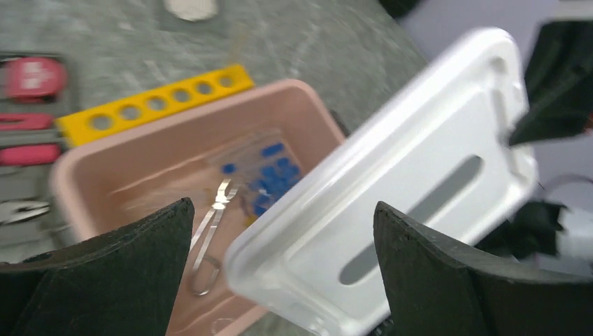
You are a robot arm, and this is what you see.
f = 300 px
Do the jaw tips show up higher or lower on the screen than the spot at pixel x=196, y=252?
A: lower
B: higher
B
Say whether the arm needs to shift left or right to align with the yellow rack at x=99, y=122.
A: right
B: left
B
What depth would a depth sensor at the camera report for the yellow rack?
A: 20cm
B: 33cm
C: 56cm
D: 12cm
B
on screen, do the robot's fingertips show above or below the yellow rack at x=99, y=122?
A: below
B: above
A
